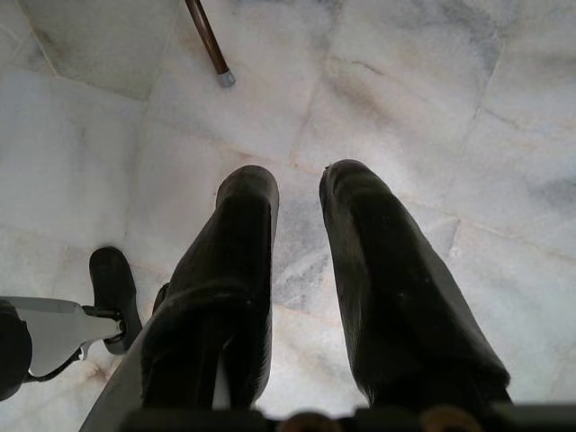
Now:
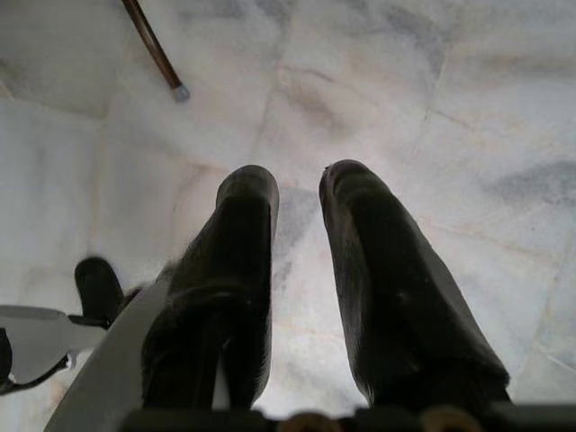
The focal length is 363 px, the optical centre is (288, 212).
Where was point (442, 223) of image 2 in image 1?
[484, 225]
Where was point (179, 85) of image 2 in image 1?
[226, 70]
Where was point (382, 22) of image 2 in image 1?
[436, 15]
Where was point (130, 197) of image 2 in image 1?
[170, 182]
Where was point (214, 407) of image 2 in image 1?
on the gripper
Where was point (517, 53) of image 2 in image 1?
out of view
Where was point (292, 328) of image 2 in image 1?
[324, 322]
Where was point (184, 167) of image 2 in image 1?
[225, 155]
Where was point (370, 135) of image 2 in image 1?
[416, 131]
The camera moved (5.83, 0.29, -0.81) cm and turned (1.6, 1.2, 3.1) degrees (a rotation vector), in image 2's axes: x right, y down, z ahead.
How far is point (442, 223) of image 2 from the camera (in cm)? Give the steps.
Same point in image 1: (484, 225)
Lens distortion: small
With the camera's turn undone = (484, 225) rotated by (-1.6, -1.2, -3.1) degrees = (475, 225)
Parallax in x = 475 - 442 = 33 px
Pixels from centre = 475 - 288 = 187 px
Depth = (focal length * move right - pixels from centre * move ahead) / parallax = (363 * 5.83 - 187 * (-0.81)) / 33 = (2116.29 - (-151.47)) / 33 = 2267.76 / 33 = 68.7 cm
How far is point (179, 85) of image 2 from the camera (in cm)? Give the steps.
Same point in image 1: (226, 70)
Lens distortion: small
With the camera's turn undone = (226, 70) rotated by (-1.6, -1.2, -3.1) degrees = (212, 85)
Parallax in x = 212 - 179 = 33 px
Pixels from centre = 212 - 288 = -76 px
Depth = (focal length * move right - pixels from centre * move ahead) / parallax = (363 * 5.83 - (-76) * (-0.81)) / 33 = (2116.29 - 61.56) / 33 = 2054.73 / 33 = 62.3 cm
